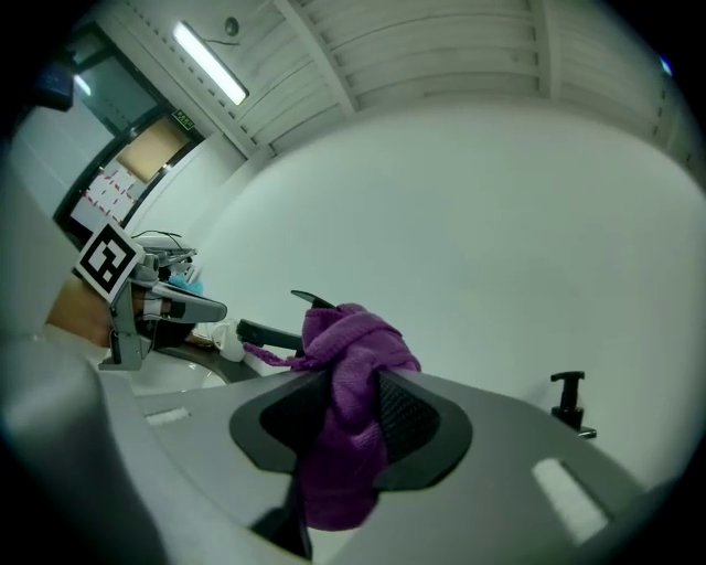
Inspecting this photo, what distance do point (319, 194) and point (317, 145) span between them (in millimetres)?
928

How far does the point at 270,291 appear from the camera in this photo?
1.468ft

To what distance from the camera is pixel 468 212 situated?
0.979ft

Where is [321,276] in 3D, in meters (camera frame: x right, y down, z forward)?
(-0.076, -0.012, 0.388)

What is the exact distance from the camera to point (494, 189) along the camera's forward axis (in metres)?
0.29

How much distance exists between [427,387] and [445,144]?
0.73 metres

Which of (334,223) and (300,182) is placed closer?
(334,223)

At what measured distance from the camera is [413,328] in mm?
251

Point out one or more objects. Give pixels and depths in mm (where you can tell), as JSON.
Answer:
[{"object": "soap dispenser", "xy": [568, 400]}, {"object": "cloth", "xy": [345, 469]}, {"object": "faucet", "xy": [267, 332], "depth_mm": 146}]

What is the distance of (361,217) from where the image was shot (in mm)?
426

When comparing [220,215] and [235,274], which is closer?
[235,274]

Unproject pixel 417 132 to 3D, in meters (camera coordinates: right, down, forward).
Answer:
(0.284, -0.664, 0.571)

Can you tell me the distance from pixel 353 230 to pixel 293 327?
276mm

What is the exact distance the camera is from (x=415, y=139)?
1.782ft

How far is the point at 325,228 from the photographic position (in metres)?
0.47

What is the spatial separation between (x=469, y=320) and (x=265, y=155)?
3.09m

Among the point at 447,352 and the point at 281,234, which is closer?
the point at 447,352

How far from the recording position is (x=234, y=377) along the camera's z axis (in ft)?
0.81
